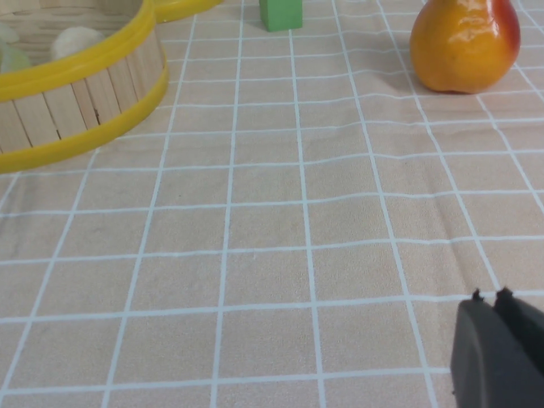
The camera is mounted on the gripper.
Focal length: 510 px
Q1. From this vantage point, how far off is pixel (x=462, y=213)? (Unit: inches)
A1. The camera is 12.4in from pixel (x=462, y=213).

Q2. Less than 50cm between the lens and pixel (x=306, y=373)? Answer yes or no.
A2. yes

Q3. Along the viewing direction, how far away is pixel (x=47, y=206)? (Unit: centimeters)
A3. Roughly 33.8cm from the viewpoint.

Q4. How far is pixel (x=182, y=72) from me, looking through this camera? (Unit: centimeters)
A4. About 46.5cm from the camera.

